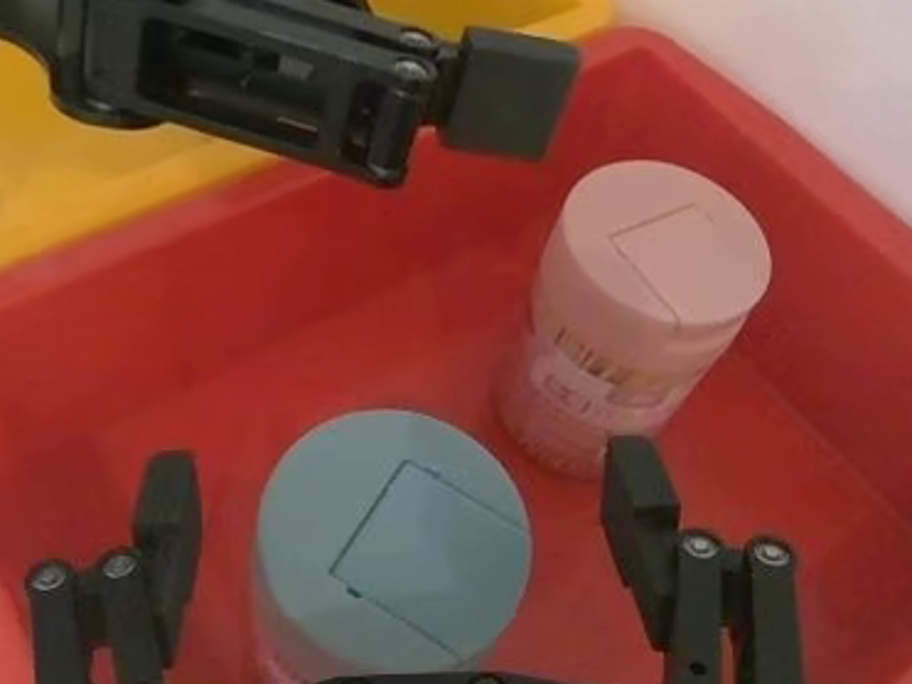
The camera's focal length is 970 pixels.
1. Does the pink-lidded jar seen at [642, 276] measure less than 3 in from side to side?
Yes
2. What length does the pink-lidded jar seen at [642, 276] have, in inches?
3.4 in
3. How far is the pink-lidded jar seen at [642, 276] away from the blue-lidded jar seen at [389, 532], in inches?
3.4 in
4. Looking at this photo, what's the depth of the blue-lidded jar seen at [389, 532], in inches?
6.7 in
